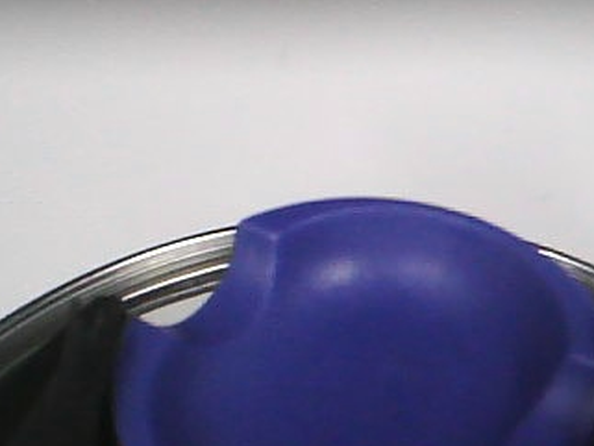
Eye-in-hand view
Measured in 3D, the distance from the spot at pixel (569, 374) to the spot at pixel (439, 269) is 1.1 inches.
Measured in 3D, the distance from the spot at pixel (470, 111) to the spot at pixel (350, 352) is 11.5 inches.
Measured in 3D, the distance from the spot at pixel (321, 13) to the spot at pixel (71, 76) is 4.1 inches.
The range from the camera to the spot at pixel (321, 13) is 14.7 inches.
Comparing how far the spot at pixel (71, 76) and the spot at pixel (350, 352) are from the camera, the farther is the spot at pixel (71, 76).
